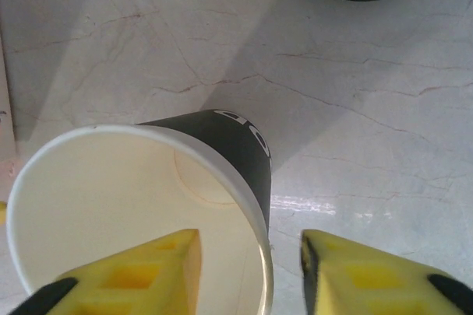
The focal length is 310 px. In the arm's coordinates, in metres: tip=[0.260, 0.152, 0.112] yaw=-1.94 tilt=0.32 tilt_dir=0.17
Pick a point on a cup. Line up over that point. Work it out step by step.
Cup: at (141, 200)
Going straight down, the gripper lands at: (276, 158)
Error right in the image ~ -0.064 m
Error up in the image ~ -0.011 m
Image right, in the arm's axes = (cos(yaw), sin(yaw)) = (cos(-1.94), sin(-1.94)) = (-0.361, -0.933)
Image up, in the arm's axes = (-sin(yaw), cos(yaw)) = (0.933, -0.361)
Move = error right * image right + error up * image up = -0.064 * (-0.361, -0.933) + (-0.011) * (0.933, -0.361) = (0.013, 0.064) m
New position = tip + move = (0.260, 0.152) + (0.013, 0.064) = (0.273, 0.216) m
Length of the move = sqrt(0.013**2 + 0.064**2) = 0.065 m
Already lined up (within 0.02 m)? 0.065 >= 0.02, so no
